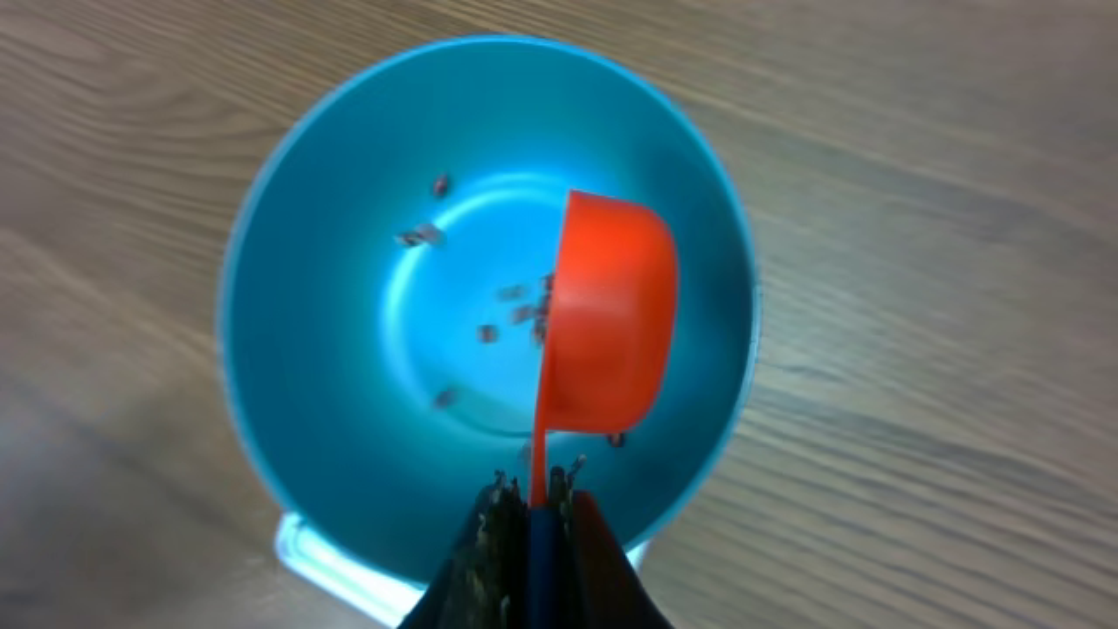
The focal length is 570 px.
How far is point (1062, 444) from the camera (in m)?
0.223
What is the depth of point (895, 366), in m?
0.237
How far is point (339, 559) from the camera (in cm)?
25.5
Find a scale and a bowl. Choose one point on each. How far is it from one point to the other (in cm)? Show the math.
Scale: at (386, 596), depth ≈ 24.9 cm
Bowl: at (381, 359), depth ≈ 23.0 cm
Offset in the image plane ≈ 10.7 cm
Depth offset = 24.9 - 23.0 = 1.9 cm
Straight-line distance = √(offset in the image plane² + depth offset²) = √(10.7² + 1.9²) = 10.9 cm
